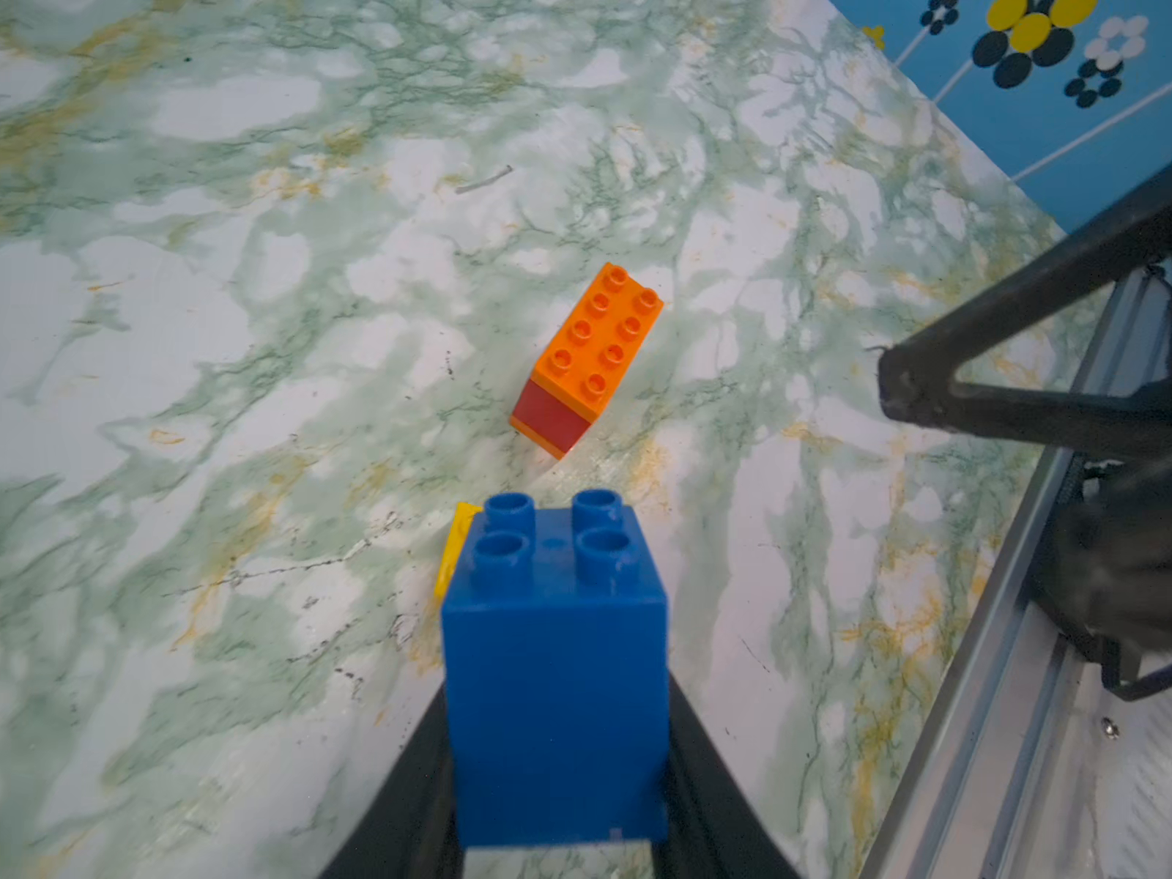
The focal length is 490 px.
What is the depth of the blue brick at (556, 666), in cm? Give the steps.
True size ≈ 3.2 cm
Edges: (446, 672), (666, 662)
Size in pixels = √((666 - 446)² + (672 - 662)²) = 220 px
Depth = focal length × true size / size in pixels = 490 × 3.2 / 220 = 7.1 cm
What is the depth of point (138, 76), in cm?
24.9
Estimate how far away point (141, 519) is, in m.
0.184
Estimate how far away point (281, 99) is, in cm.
26.9
